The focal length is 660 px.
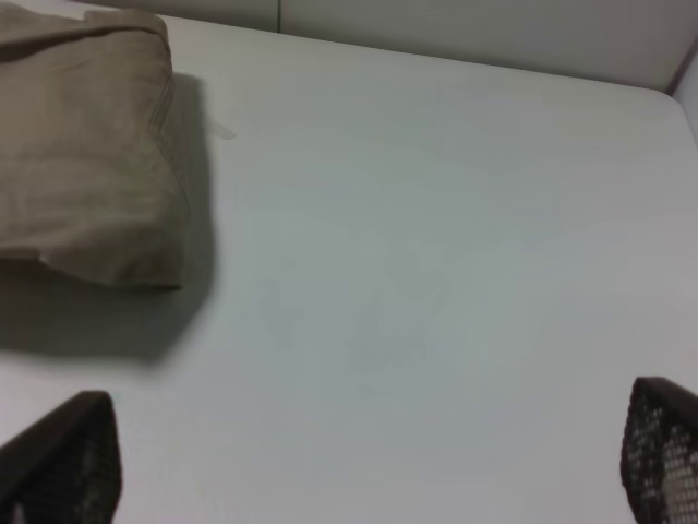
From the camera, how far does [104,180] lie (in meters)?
0.414

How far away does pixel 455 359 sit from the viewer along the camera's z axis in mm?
445

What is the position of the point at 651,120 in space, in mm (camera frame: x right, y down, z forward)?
(293, -139, 655)

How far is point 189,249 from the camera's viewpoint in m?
0.473

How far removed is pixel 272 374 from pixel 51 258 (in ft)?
0.476

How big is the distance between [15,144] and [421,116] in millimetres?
338

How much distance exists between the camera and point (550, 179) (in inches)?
22.73

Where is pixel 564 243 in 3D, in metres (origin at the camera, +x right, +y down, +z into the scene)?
(0.169, -0.015, 0.530)

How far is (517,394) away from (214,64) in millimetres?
397

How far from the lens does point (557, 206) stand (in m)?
0.556

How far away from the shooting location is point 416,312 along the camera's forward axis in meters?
0.466

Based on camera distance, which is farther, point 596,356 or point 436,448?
point 596,356

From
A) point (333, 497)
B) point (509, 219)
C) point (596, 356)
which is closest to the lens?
point (333, 497)

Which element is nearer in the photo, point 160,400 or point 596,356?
point 160,400

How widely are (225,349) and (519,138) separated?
1.125 feet

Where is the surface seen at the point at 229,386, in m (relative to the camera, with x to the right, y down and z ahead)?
(-0.075, 0.076, 0.410)

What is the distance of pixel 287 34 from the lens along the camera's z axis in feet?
2.220

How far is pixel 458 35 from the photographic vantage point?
0.666 m

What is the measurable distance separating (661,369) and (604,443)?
0.264ft

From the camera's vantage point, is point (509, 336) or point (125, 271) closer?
point (125, 271)

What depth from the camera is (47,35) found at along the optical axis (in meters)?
0.480

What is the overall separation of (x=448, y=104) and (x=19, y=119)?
1.200ft

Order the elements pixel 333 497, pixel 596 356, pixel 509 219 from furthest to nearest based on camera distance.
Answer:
pixel 509 219
pixel 596 356
pixel 333 497
